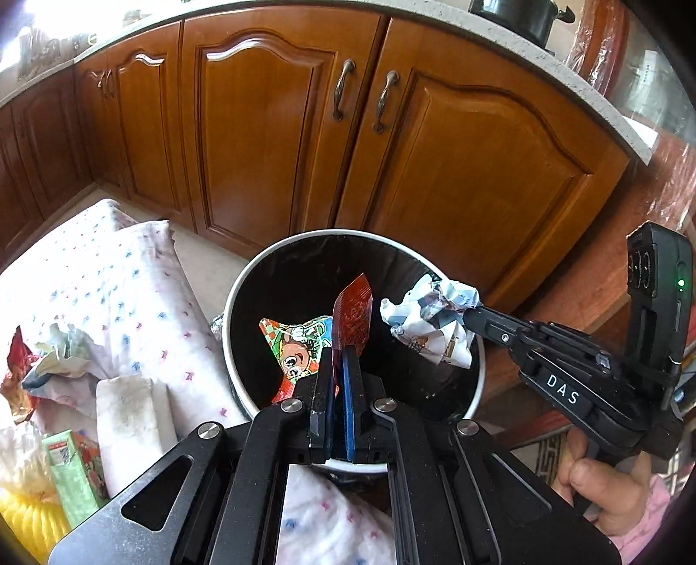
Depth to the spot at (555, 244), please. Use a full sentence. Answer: The distance from the camera to the spot at (555, 244) is 14.5 inches.
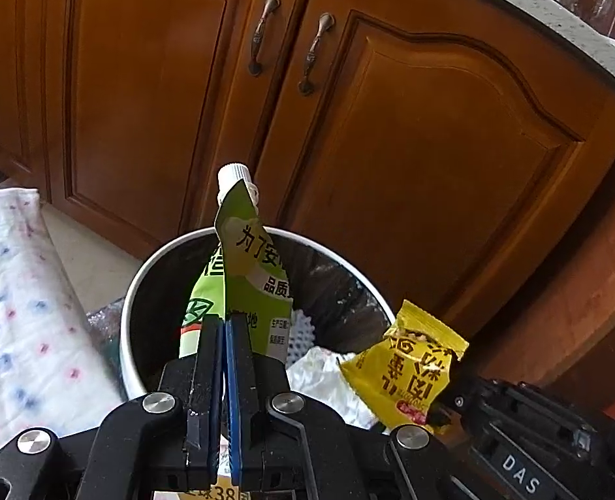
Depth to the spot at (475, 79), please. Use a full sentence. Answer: The distance from the camera to the spot at (475, 79) is 16.8 inches.
